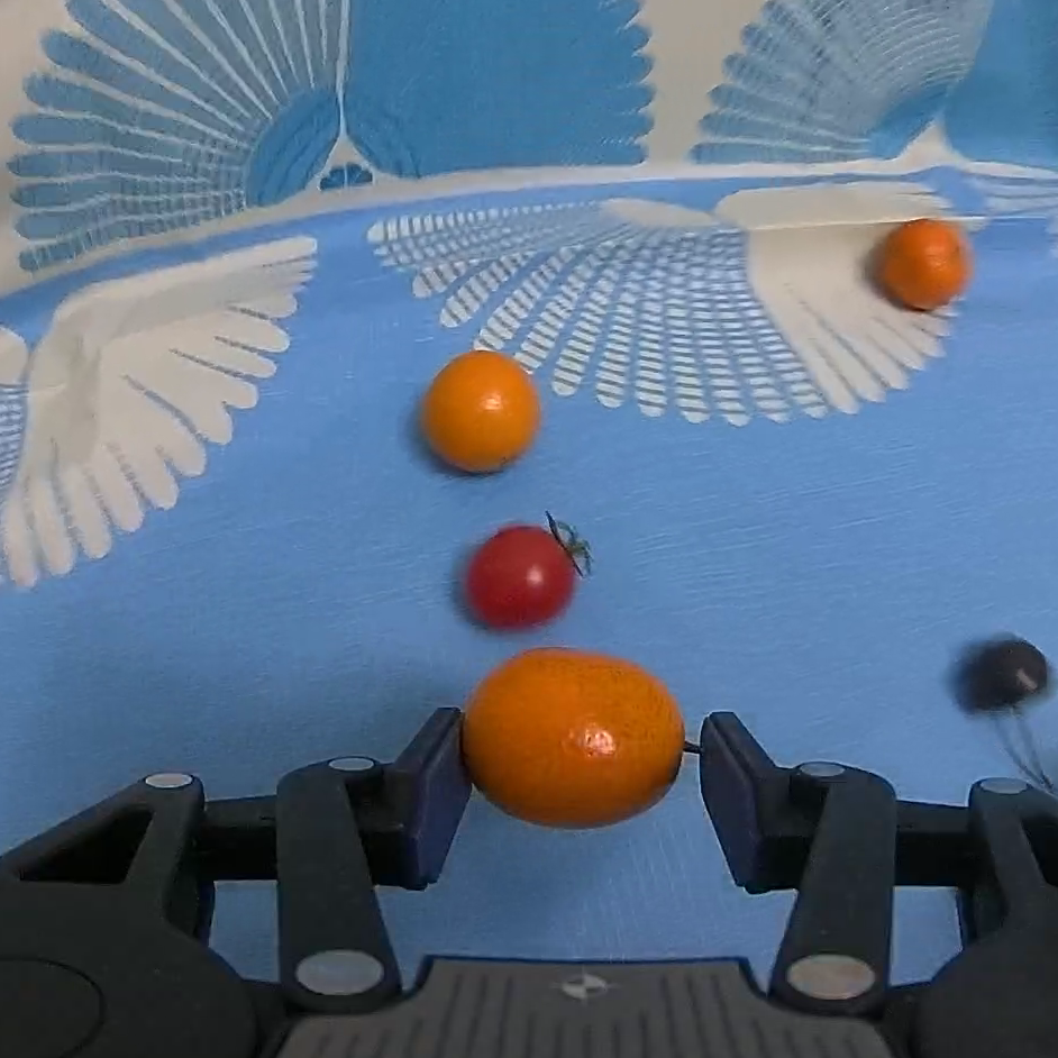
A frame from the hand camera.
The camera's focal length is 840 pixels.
**For a 6.8 centimeters opening, is the red cherry tomato @ (522, 575) narrow enough? Write 1 for yes and 0 for no.**
1

